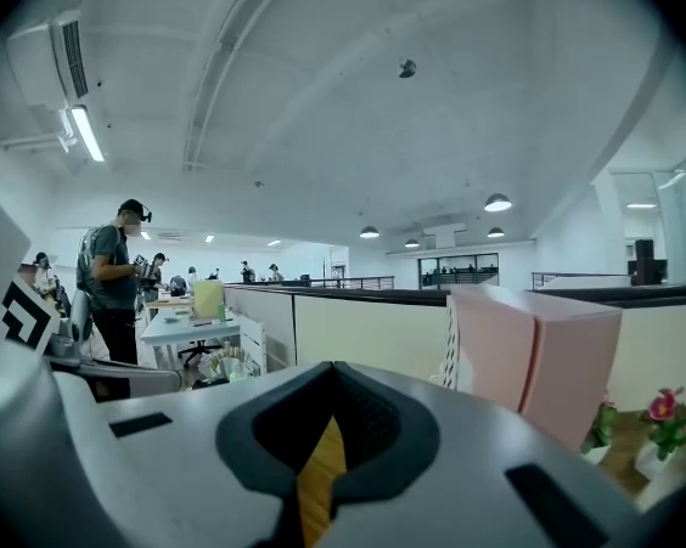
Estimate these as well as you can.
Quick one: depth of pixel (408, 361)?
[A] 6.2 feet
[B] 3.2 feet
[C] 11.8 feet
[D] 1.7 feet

D

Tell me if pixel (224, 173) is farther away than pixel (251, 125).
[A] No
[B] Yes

B

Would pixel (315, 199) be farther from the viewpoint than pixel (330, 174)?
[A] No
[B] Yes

B

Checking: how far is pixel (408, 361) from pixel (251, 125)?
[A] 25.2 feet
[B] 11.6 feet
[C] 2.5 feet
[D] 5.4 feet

B

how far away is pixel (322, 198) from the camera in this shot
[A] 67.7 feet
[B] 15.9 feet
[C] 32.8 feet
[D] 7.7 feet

B

